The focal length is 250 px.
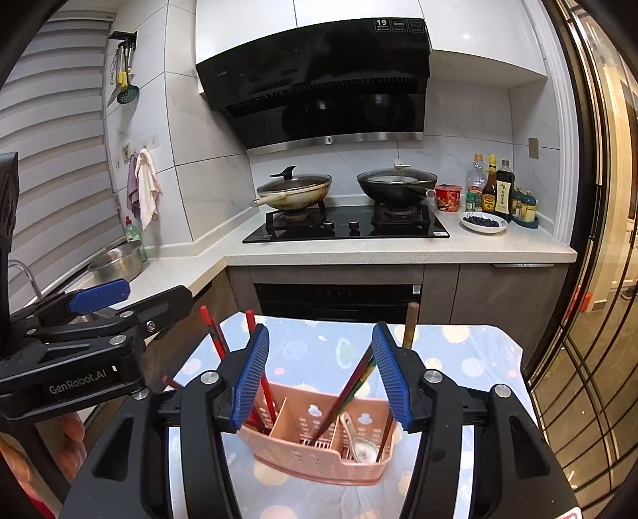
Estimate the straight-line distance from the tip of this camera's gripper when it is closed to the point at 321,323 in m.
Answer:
0.405

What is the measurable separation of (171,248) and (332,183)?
83.5cm

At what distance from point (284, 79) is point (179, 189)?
1.855 ft

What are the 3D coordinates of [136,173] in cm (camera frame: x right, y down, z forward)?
(-71.1, -36.7, 70.8)

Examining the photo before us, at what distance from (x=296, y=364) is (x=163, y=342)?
399 mm

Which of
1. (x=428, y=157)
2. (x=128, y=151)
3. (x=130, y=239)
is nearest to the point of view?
(x=128, y=151)

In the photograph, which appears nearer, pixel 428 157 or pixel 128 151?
pixel 128 151

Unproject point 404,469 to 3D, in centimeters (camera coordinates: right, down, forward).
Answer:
(11.3, 27.2, 23.9)

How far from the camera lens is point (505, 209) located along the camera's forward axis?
80.4cm

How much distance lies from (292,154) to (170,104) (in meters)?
0.688

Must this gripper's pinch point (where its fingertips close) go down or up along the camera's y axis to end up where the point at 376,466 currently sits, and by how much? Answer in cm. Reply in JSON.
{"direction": "down", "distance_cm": 16.6}

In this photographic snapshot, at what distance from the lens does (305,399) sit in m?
0.245

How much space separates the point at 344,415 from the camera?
9.13 inches

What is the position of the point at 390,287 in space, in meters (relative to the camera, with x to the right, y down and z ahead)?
(0.226, 0.062, 0.778)

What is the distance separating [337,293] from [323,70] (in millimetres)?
809

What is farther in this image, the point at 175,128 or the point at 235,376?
the point at 175,128

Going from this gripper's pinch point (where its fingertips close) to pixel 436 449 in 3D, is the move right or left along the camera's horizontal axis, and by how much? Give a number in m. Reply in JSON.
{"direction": "right", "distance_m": 0.030}

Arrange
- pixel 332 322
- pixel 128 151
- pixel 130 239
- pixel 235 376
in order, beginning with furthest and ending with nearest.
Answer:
pixel 130 239 → pixel 128 151 → pixel 332 322 → pixel 235 376

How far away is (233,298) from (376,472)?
0.828 metres

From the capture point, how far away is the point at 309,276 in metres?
0.815

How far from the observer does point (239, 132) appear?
105.9cm

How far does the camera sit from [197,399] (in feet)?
0.213

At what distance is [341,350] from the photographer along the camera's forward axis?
0.463 meters

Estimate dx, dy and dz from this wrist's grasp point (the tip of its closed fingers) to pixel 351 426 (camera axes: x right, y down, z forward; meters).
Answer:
(0.034, 0.144, 0.111)

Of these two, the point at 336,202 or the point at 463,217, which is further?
the point at 336,202

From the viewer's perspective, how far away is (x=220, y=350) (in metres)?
0.247

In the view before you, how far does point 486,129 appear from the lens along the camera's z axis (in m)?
0.898
